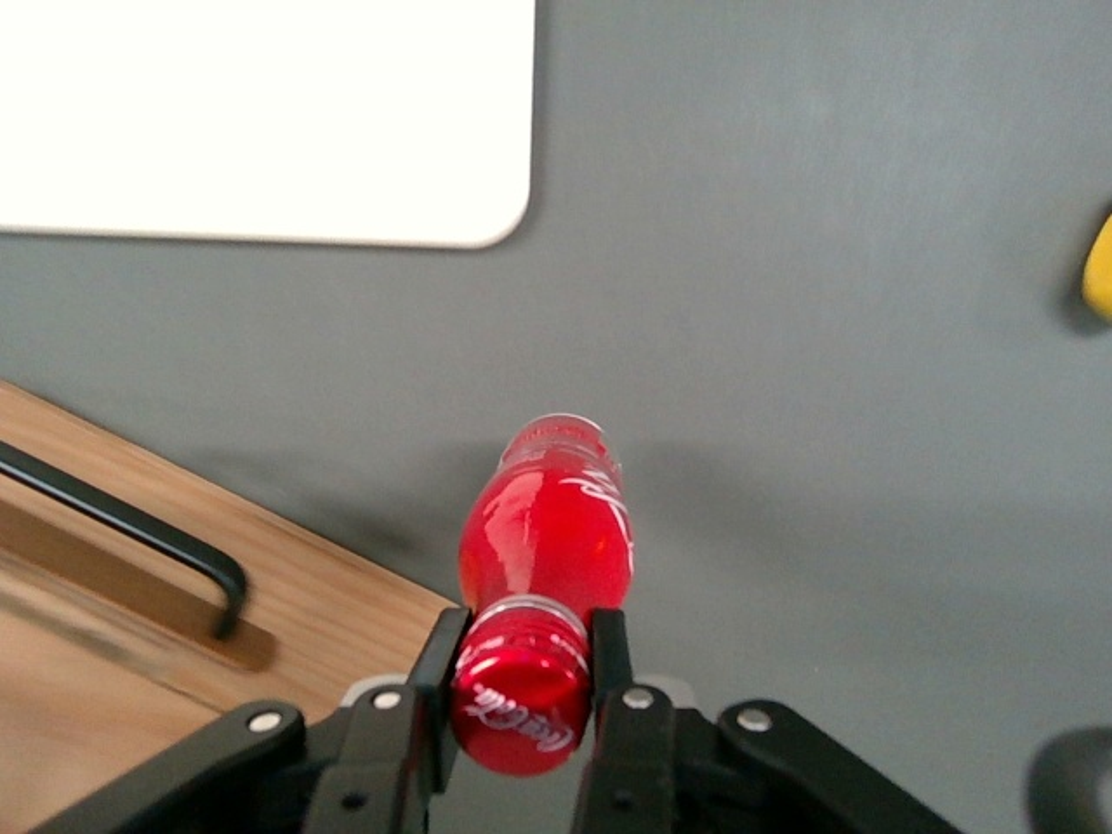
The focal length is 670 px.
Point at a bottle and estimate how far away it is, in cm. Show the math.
Position in the image: (546, 542)
Opposite edges: (462, 589), (623, 600)
Apparent size = sqrt((623 - 462)^2 + (600 - 589)^2) = 161 px
Physical size: about 4.4 cm
Distance = focal length * physical size / apparent size = 670 * 4.4 / 161 = 18.3 cm
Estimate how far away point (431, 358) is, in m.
0.407
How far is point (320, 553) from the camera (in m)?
0.407
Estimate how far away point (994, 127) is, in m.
0.375
